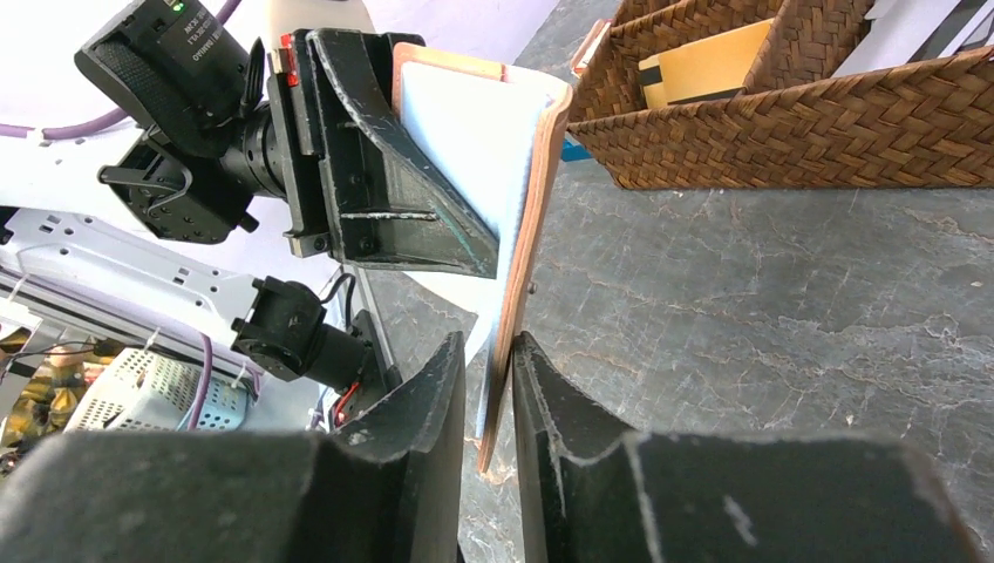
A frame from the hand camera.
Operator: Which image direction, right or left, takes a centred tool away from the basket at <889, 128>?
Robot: Left
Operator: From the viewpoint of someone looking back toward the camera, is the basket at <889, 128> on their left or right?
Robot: Left
